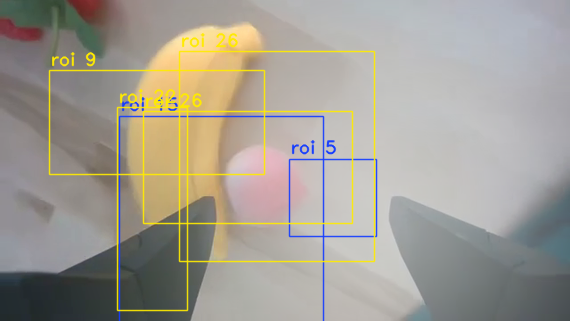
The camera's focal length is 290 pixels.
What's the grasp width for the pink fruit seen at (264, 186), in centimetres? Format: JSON {"answer_cm": 2.9}
